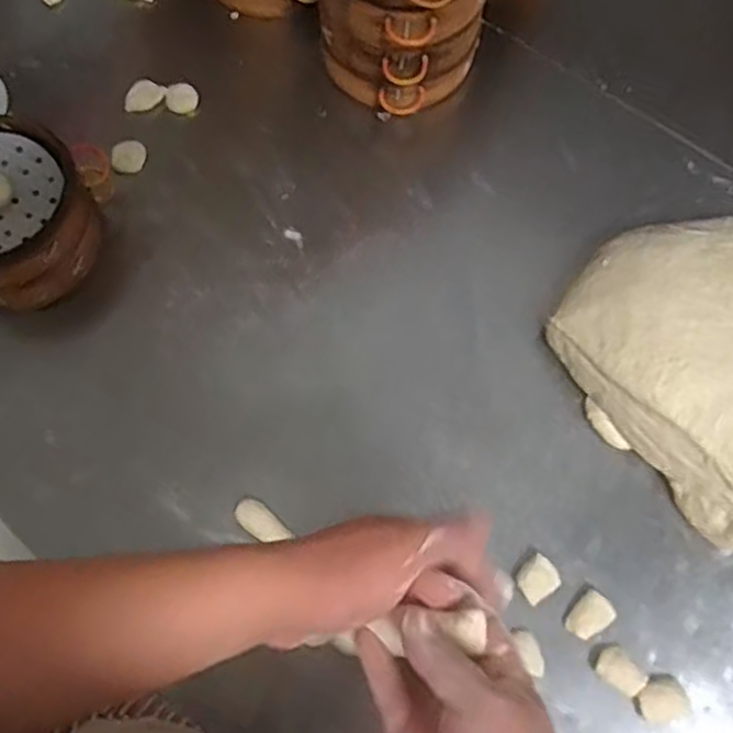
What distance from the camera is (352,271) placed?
78.7 centimetres

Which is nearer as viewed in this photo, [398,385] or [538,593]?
[538,593]

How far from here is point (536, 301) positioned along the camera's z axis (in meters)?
0.787

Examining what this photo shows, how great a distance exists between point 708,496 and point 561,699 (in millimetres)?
206

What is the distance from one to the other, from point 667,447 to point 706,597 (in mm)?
133

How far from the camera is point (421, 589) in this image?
43.7 cm

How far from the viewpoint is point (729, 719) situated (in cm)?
67.0

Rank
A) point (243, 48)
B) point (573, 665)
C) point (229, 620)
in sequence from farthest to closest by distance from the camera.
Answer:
point (243, 48) > point (573, 665) > point (229, 620)

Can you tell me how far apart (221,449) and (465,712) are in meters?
0.408

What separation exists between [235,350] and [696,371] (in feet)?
1.354

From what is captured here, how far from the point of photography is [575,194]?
82.9 centimetres

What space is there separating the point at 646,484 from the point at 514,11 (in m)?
0.555

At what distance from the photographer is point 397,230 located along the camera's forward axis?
80.1 centimetres

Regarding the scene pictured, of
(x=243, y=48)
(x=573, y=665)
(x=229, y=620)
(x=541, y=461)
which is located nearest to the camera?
(x=229, y=620)

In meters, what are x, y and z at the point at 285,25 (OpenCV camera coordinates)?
(-0.098, -0.414, 0.902)

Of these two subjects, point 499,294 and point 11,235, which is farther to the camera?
point 499,294

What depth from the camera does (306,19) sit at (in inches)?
35.27

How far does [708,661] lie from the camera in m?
0.685

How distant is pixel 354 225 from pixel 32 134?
1.127 ft

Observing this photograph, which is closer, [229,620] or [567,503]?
[229,620]

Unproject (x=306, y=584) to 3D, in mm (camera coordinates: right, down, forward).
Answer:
(-31, 109, 392)

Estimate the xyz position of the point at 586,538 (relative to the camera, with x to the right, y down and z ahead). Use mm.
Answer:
(189, 149, 707)

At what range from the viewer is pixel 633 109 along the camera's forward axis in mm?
861
